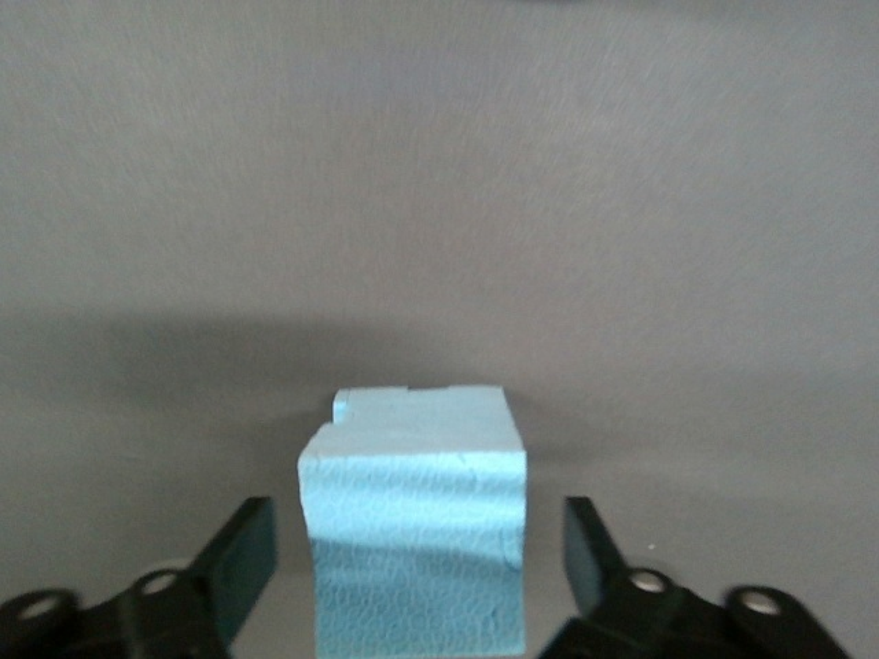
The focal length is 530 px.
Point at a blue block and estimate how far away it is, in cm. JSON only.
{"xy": [414, 477], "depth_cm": 13.3}
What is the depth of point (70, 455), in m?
0.20
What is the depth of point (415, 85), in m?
0.18
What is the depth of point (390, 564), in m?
0.14
